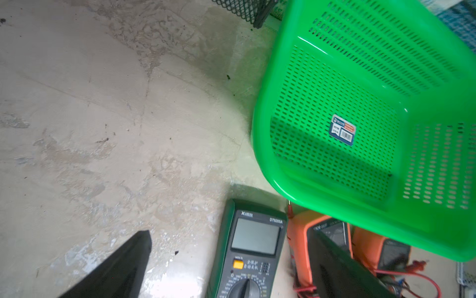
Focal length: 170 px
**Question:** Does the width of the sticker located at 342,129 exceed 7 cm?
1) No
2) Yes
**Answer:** 1

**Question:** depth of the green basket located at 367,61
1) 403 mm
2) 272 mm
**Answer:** 2

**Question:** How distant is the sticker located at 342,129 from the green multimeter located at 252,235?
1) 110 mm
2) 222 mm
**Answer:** 2

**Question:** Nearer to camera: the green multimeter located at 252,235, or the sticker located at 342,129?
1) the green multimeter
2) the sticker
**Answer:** 1

